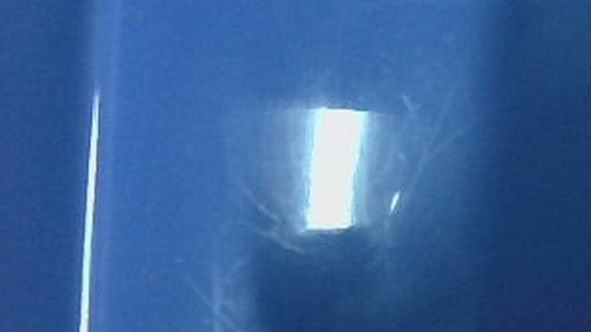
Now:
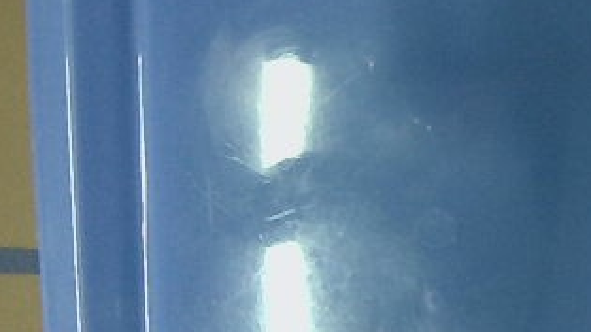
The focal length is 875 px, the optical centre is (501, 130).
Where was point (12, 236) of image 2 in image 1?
out of view
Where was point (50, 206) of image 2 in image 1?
out of view
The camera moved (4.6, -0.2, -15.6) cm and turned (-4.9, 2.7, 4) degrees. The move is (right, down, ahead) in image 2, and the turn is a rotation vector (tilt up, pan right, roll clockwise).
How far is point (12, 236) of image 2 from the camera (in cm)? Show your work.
Same point in image 1: out of view, so can't triangulate
Depth: about 31.0 cm
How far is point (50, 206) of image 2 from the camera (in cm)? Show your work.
Same point in image 1: out of view, so can't triangulate
Depth: about 28.3 cm
